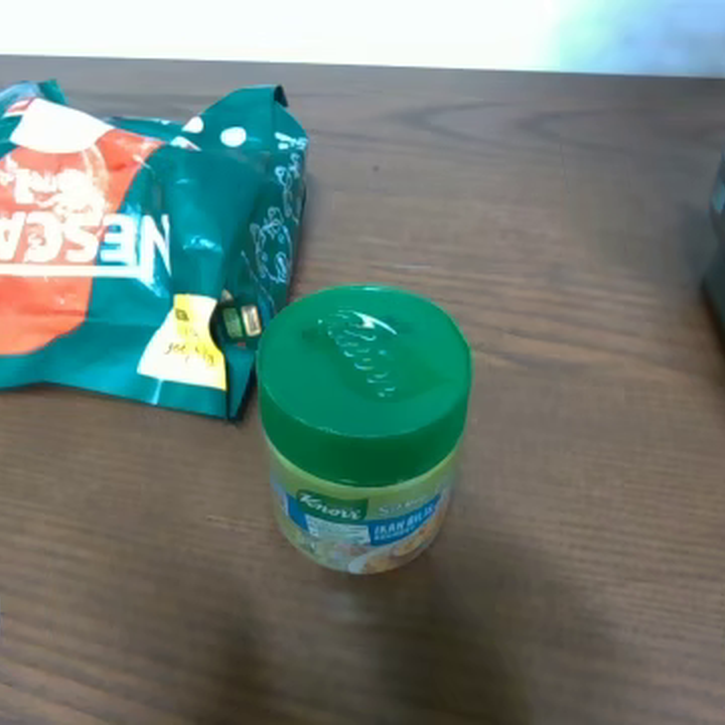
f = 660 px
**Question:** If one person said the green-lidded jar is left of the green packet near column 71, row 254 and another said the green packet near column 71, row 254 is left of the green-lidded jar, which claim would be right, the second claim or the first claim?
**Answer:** the second claim

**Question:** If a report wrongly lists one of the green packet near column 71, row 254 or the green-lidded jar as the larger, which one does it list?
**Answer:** the green-lidded jar

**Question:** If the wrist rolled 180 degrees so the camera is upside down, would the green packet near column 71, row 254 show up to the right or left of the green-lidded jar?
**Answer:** right

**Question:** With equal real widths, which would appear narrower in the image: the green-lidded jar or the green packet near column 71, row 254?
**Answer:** the green packet

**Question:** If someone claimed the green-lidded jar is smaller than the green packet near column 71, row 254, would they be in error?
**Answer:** no

